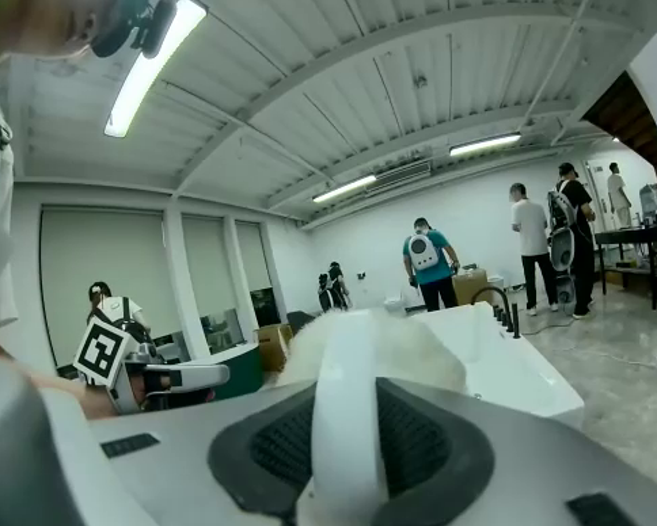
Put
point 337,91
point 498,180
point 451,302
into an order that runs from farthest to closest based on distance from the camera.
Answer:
point 498,180
point 451,302
point 337,91

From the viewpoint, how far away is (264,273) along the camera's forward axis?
3.704 metres

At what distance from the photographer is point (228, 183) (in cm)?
281.0

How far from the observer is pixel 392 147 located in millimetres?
2601

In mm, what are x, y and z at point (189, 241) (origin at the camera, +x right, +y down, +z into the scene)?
(-1916, -300, 2613)

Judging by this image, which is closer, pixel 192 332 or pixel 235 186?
pixel 192 332

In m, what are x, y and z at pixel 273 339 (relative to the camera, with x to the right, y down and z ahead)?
(-0.745, 1.006, 2.612)

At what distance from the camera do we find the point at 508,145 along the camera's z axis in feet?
8.861

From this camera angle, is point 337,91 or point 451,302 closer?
point 337,91

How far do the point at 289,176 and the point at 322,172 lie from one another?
55.9 centimetres

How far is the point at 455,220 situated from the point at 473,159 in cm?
131.6

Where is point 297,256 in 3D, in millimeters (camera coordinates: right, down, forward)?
(-647, -129, 4358)

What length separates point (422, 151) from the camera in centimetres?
299.1

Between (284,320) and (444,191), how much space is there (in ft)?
13.144

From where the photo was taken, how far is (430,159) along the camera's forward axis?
299.3cm

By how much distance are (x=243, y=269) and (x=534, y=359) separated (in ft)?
11.147

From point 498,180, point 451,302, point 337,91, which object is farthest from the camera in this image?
point 498,180

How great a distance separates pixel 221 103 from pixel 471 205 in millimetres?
4182

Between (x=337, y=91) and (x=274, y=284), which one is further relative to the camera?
(x=274, y=284)

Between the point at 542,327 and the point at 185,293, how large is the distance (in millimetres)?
4173

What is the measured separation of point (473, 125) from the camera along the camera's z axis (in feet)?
6.784

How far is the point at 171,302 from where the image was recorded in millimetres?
2215

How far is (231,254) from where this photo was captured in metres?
3.103
